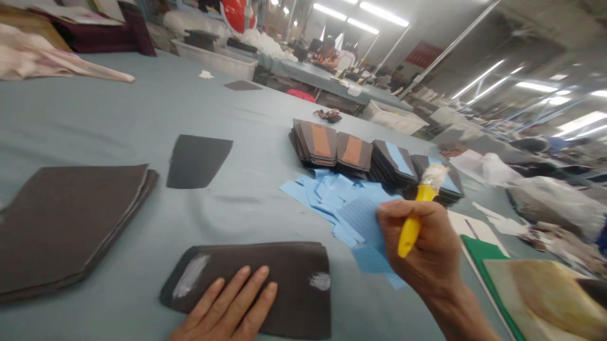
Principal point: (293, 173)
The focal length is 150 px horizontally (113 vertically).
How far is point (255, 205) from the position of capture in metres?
0.314

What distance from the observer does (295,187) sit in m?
0.378

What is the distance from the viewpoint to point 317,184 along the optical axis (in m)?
0.406

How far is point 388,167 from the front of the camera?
1.482 feet

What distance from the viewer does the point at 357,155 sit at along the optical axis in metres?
0.446

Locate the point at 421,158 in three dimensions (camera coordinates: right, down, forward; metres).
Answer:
(0.458, -0.070, 0.539)

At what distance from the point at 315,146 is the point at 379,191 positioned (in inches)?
9.43

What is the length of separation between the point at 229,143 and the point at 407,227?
1.479 feet

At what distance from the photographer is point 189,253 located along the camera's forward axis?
21.9cm

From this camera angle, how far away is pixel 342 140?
1.641 ft

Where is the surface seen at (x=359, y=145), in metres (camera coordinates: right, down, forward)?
(0.218, -0.122, 0.503)

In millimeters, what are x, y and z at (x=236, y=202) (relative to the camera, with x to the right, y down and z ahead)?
(-117, 81, 306)

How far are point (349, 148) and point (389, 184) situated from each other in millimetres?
183

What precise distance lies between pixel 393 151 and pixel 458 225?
0.359 meters

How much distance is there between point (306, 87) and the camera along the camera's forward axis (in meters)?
3.033

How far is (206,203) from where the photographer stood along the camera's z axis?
0.941 ft

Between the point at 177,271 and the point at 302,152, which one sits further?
the point at 302,152

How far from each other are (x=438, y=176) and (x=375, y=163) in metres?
0.343

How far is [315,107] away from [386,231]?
929 mm
